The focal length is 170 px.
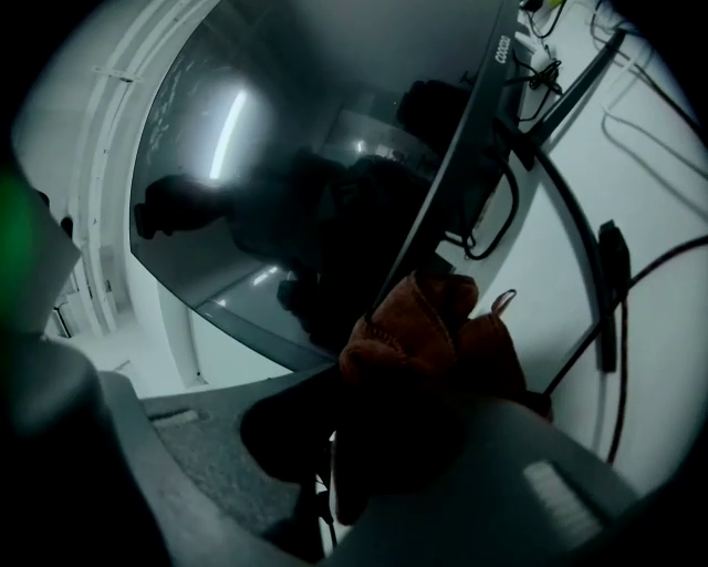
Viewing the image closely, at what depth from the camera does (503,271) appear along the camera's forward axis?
5.35 inches

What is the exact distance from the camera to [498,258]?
15.0cm

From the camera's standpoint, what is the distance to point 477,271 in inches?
7.09

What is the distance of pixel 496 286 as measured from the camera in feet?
0.462

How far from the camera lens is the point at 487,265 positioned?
0.166 meters
